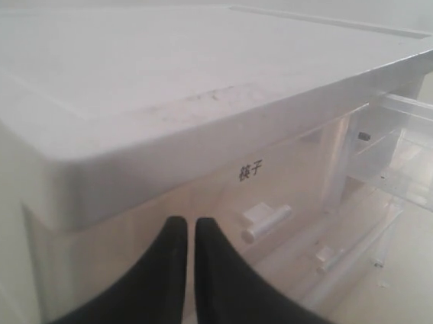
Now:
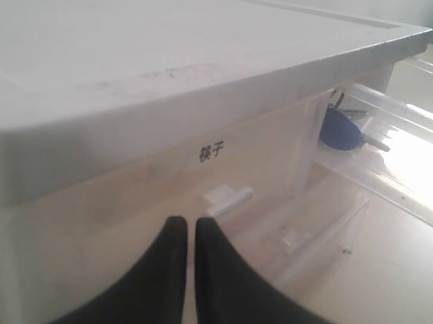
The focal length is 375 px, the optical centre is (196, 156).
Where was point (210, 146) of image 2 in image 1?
[249, 165]
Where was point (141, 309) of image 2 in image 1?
on the gripper
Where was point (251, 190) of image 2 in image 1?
[290, 207]
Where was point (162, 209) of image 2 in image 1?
hidden
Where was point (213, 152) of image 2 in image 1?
[252, 170]
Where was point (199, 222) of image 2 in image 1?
on the gripper
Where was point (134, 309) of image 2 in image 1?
on the gripper
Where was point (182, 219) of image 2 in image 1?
on the gripper
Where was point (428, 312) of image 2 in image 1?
out of view
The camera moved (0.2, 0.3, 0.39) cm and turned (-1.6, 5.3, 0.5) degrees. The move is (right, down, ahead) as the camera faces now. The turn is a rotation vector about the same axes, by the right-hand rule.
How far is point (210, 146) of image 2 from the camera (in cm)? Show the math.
Match in image 1: (249, 165)
Lens distortion: small
Without the rotation = (249, 165) rotated by (1.6, -5.3, -0.5) degrees = (214, 154)
Shift in y = 154 - 146 = 8 px, too small to triangulate
Depth ~ 15.3 cm
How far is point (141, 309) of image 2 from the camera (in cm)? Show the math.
Match in image 1: it moves with the camera, so can't triangulate
Depth ~ 6.5 cm
